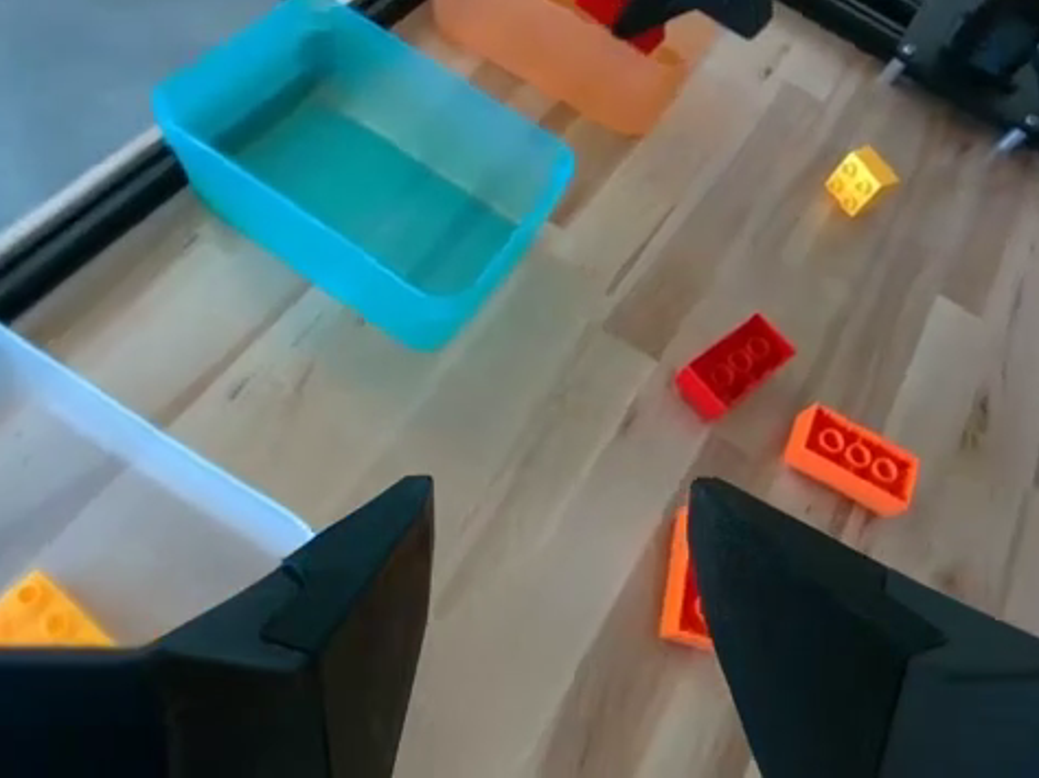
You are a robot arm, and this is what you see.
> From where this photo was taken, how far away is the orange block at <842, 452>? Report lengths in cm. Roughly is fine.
38 centimeters
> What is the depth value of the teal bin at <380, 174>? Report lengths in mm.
430 millimeters
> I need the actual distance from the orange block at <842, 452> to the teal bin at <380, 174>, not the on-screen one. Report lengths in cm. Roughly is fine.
31 centimeters
